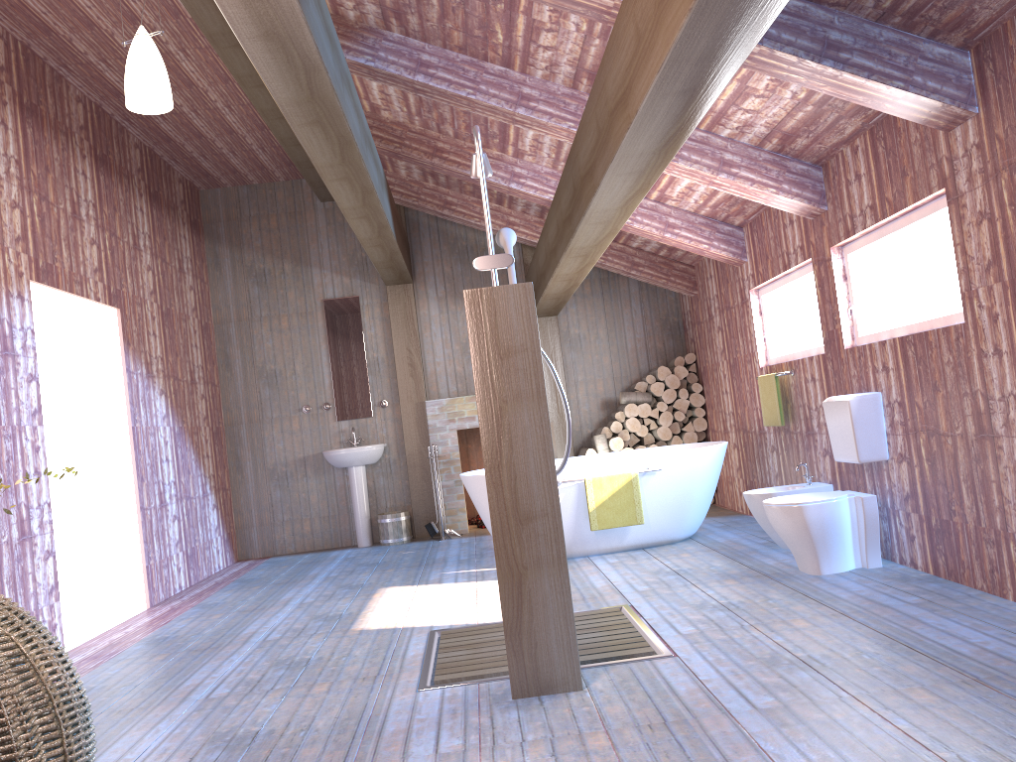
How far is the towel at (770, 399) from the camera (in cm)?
609.9
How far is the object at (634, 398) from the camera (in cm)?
832.4
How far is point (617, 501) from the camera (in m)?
5.885
